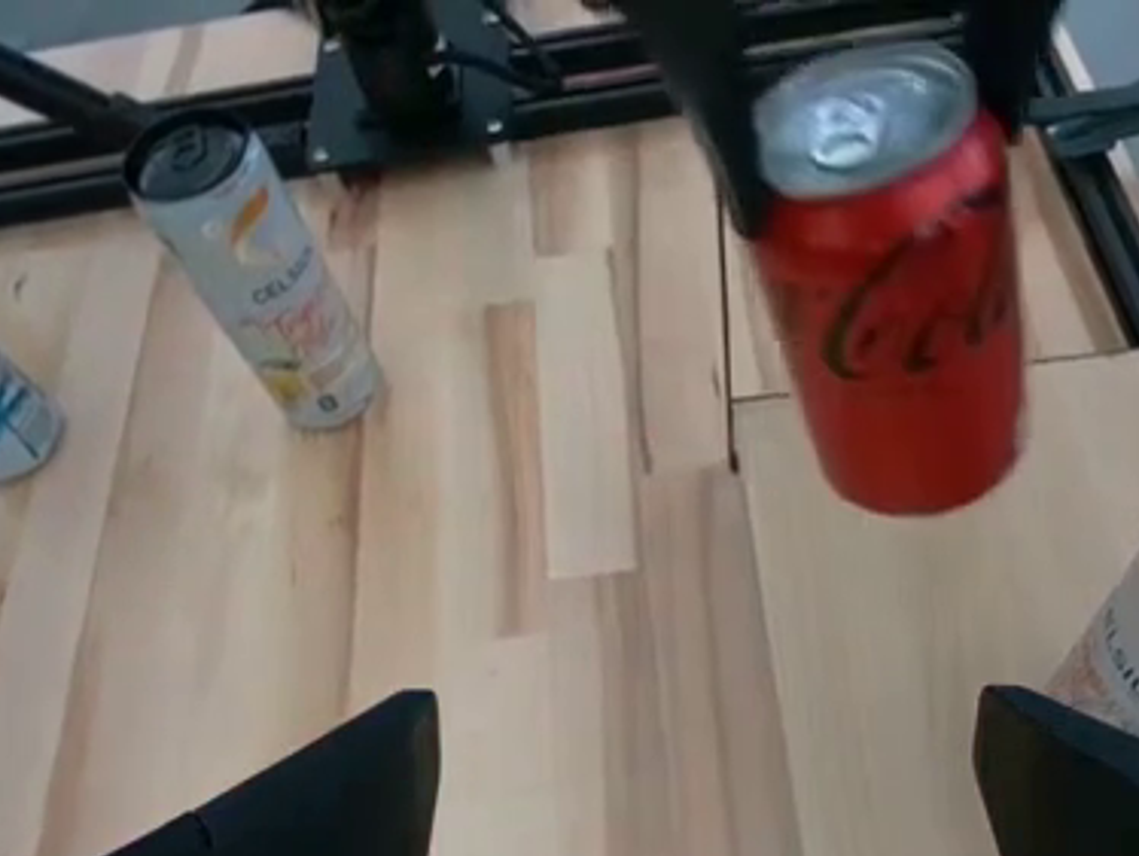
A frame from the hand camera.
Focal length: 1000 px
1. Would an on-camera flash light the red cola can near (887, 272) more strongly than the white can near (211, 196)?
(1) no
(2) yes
2
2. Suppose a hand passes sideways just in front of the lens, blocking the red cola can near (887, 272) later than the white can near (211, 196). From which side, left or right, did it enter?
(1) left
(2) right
1
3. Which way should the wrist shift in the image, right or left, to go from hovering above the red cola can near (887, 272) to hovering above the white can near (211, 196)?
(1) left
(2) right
1
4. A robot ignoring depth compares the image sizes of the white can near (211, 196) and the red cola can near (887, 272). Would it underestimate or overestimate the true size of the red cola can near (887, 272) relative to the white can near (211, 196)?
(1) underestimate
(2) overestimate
2
